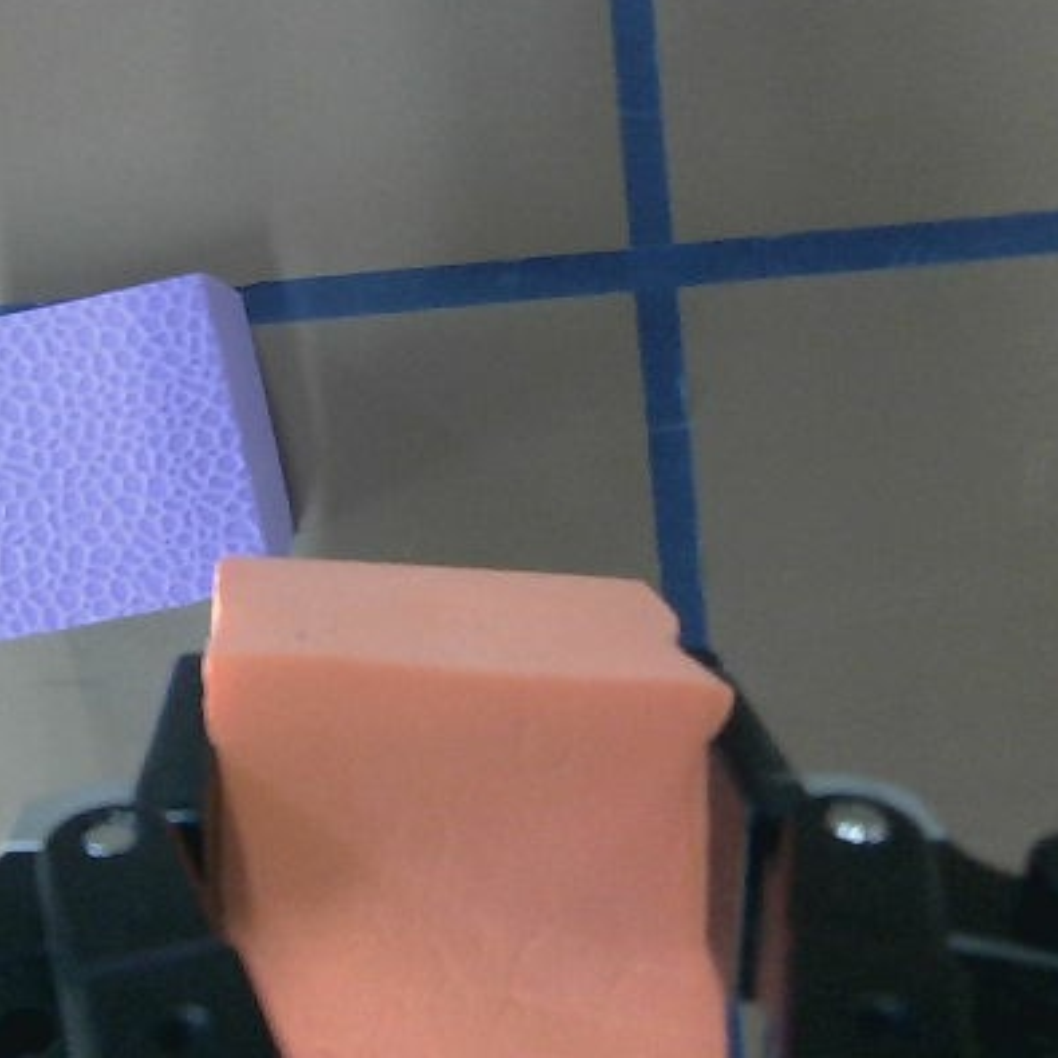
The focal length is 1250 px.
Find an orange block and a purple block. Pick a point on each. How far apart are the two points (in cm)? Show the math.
Orange block: pixel (459, 791), depth ≈ 13.0 cm
Purple block: pixel (97, 448), depth ≈ 23.4 cm
Offset in the image plane ≈ 6.8 cm
Depth offset = 23.4 - 13.0 = 10.4 cm
Straight-line distance = √(offset in the image plane² + depth offset²) = √(6.8² + 10.4²) = 12.4 cm
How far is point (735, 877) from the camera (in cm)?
12.5
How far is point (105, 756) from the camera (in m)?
0.30
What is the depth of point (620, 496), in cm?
29.1
